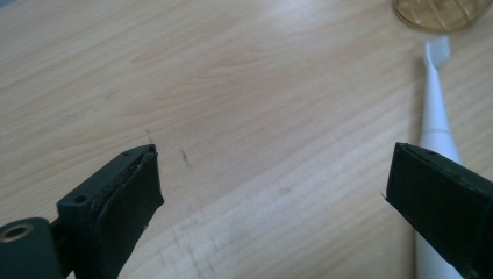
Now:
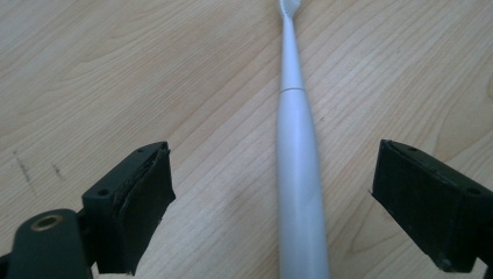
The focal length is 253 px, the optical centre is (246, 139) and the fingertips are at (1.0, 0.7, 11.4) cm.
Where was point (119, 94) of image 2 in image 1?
[253, 100]
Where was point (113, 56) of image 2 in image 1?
[250, 66]
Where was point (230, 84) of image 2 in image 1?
[364, 114]
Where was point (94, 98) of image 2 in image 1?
[228, 99]
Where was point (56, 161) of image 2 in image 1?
[184, 147]
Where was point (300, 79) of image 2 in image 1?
[447, 123]
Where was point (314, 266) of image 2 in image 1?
out of view
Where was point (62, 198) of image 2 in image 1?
[187, 182]
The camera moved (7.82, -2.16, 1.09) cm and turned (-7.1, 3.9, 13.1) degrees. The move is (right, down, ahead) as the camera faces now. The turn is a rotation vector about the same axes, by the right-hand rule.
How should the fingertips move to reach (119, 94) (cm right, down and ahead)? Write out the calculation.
Same point in image 1: (253, 100)
Lens distortion: small
Without the rotation = (253, 100) rotated by (7.1, -3.9, -13.1) degrees = (223, 69)
Disparity in x = 223 - 119 = 104 px
Pixels from centre = 223 - 246 = -23 px
Depth = (focal length · move right - pixels from centre · move ahead) / disparity = (253 · 7.82 - (-23) · 1.09) / 104 = (1978.46 - (-25.07)) / 104 = 2003.53 / 104 = 19.3 cm
Right of the camera = (x - centre x) · depth / focal length = (119 - 246) · 19.3 / 253 = -9.7 cm
Down from the camera = (y - centre y) · depth / focal length = (94 - 139) · 19.3 / 253 = -3.4 cm
Offset = (right, down, depth) - fingertips = (-9.7, -3.4, 19.3) - (1.0, 0.7, 11.4) = (-10.7, -4.1, 7.9) cm
Between the fingers? no
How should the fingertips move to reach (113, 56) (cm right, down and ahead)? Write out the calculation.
Same point in image 1: (250, 66)
Lens distortion: small
Without the rotation = (250, 66) rotated by (7.1, -3.9, -13.1) degrees = (212, 34)
Disparity in x = 212 - 113 = 99 px
Pixels from centre = 212 - 246 = -34 px
Depth = (focal length · move right - pixels from centre · move ahead) / disparity = (253 · 7.82 - (-34) · 1.09) / 99 = (1978.46 - (-37.06)) / 99 = 2015.52 / 99 = 20.4 cm
Right of the camera ≈ -10.9 cm
Down from the camera ≈ -6.8 cm
Offset = (right, down, depth) - fingertips = (-10.9, -6.8, 20.4) - (1.0, 0.7, 11.4) = (-11.9, -7.5, 9.0) cm
Between the fingers? no
